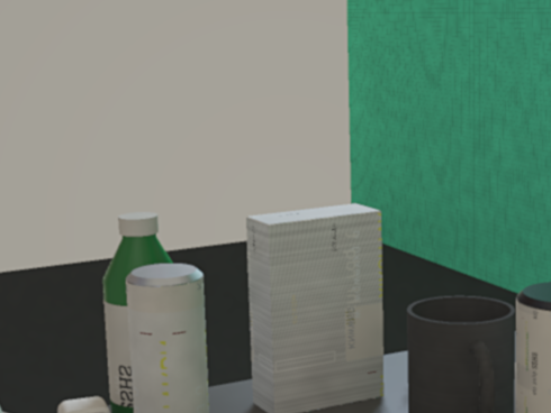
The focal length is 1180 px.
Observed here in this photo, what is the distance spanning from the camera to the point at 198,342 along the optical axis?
2.652ft

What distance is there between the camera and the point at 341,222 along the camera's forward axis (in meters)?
0.90

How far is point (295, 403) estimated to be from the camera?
904 mm

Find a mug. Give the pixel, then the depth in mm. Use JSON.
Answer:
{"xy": [461, 368], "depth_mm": 830}

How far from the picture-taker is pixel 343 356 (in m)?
0.92

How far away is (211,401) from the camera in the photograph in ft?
3.10

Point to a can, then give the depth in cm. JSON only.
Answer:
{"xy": [169, 363], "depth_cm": 79.8}

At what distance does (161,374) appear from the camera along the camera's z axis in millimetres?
800

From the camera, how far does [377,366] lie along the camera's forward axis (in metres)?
0.93
